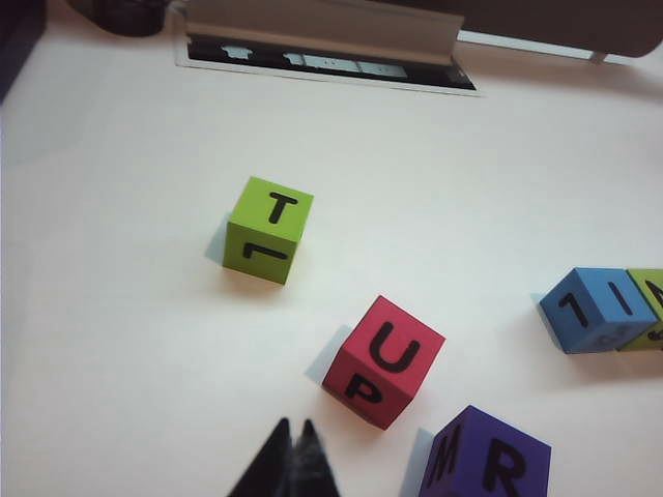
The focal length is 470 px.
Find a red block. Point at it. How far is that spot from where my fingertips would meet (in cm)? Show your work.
Where the fingertips would meet: pixel (294, 438), depth ≈ 9.5 cm
Red block: pixel (380, 364), depth ≈ 27.2 cm
Ahead = object depth - fingertip depth = 27.2 - 9.5 = 17.7 cm
Right of the fingertips ≈ 3.3 cm
Down from the fingertips ≈ 2.9 cm
Straight-line distance = √(ahead² + right² + down²) = √(17.7² + 3.3² + 2.9²) = 18.2 cm
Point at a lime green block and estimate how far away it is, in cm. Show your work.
Location: (270, 212)
Edges: (251, 273), (279, 184)
Size in the image = √((279 - 251)² + (273 - 184)²) = 93 px
Physical size ≈ 6.9 cm
Depth = focal length · physical size / size in the image = 470 · 6.9 / 93 = 34.9 cm
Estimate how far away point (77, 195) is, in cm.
36.2
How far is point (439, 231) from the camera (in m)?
0.44
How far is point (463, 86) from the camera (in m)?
0.64
